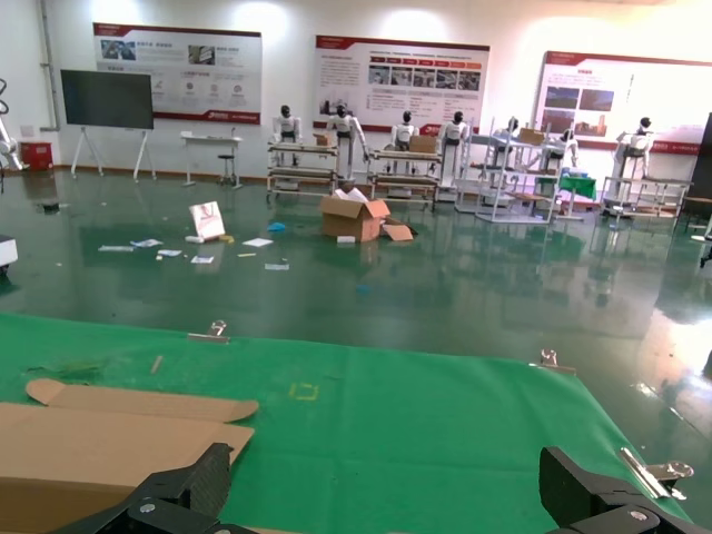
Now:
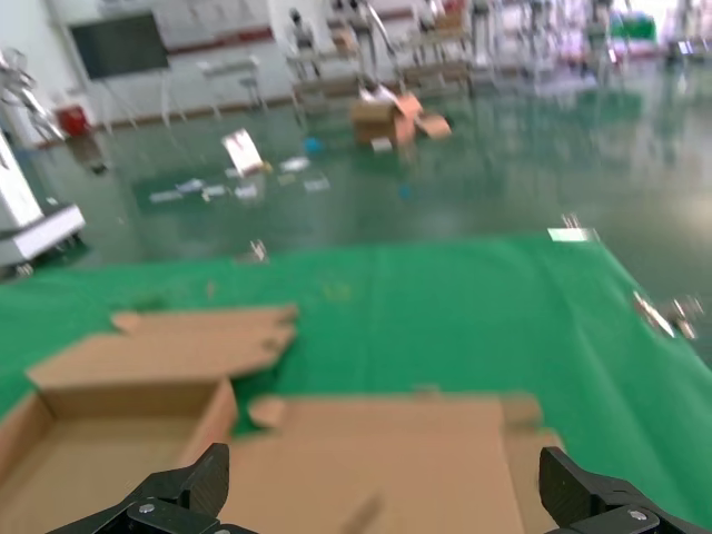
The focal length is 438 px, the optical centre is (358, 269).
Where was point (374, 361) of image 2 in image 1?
[341, 485]
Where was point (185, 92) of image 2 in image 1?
[161, 154]
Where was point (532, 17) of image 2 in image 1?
[495, 156]
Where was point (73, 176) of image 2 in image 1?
[19, 209]
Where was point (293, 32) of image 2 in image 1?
[279, 122]
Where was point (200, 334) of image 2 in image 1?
[135, 419]
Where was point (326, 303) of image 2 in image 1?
[289, 403]
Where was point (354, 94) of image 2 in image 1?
[326, 188]
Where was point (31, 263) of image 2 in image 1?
out of view
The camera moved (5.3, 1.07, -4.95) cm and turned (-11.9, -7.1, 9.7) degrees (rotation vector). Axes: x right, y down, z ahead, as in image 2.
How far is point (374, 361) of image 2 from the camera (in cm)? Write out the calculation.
Same point in image 1: (341, 485)
Lens distortion: small
Corrected for the turn = (341, 485) rotated by (11.9, 7.1, -9.7) degrees = (421, 378)
Shift in x = 421 - 374 = 47 px
Pixels from centre = 421 - 358 = 63 px
Depth = (focal length * move right - pixels from centre * move ahead) / shift = (438 * 5.3 - 63 * (-4.95)) / 47 = (2321.4 - (-311.85)) / 47 = 2633.25 / 47 = 56.0 cm
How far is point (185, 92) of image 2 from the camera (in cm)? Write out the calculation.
Same point in image 1: (161, 154)
Lens distortion: small
Corrected for the turn = (161, 154) rotated by (11.9, 7.1, -9.7) degrees = (188, 91)
Shift in x = 188 - 185 = 3 px, too small to triangulate
Depth ≈ 758.7 cm
